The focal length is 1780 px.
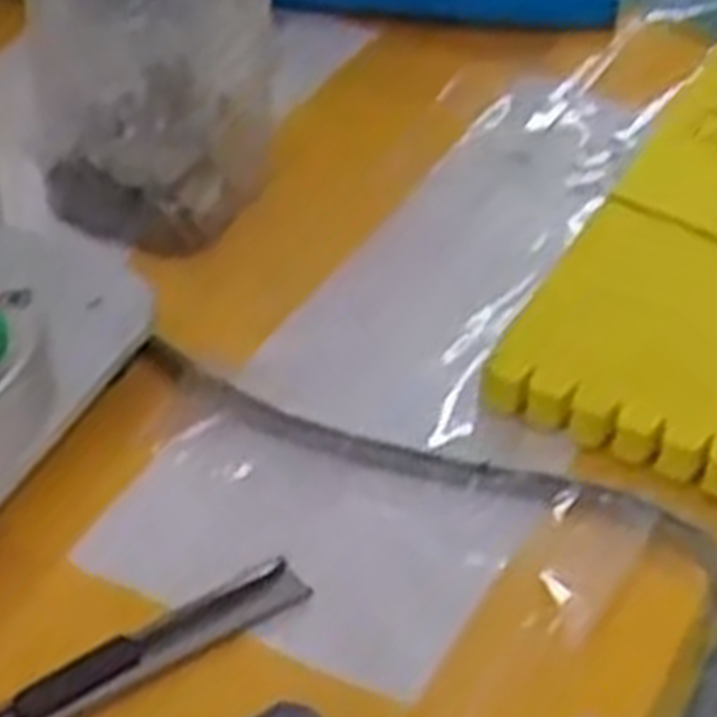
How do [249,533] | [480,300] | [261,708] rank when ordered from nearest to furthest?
[261,708] → [249,533] → [480,300]

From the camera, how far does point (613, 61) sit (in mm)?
541

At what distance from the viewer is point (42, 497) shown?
1.365 feet

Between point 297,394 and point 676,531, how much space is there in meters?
0.104

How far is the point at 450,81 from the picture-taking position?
0.546 metres

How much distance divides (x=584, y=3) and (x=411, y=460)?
19.9 centimetres

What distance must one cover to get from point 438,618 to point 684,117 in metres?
0.193

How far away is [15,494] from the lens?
0.409 m

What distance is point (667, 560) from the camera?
1.324 feet

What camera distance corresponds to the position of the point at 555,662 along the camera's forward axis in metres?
0.384

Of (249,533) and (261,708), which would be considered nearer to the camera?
(261,708)

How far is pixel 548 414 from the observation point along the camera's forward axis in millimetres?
430

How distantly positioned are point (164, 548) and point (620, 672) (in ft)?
0.343

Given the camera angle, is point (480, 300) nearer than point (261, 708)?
No

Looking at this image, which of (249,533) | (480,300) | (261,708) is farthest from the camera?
(480,300)

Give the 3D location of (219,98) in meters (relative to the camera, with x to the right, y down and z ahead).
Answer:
(-0.037, -0.069, 0.472)

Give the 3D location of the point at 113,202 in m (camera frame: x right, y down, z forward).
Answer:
(-0.066, -0.042, 0.478)

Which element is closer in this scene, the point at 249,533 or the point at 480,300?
the point at 249,533

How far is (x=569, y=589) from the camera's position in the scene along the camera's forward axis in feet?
1.288

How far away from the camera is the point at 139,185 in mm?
471

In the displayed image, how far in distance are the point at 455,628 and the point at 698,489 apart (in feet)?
0.240

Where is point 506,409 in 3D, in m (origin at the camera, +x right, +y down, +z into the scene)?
(0.036, 0.012, 0.437)

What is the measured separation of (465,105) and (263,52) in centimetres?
8.2
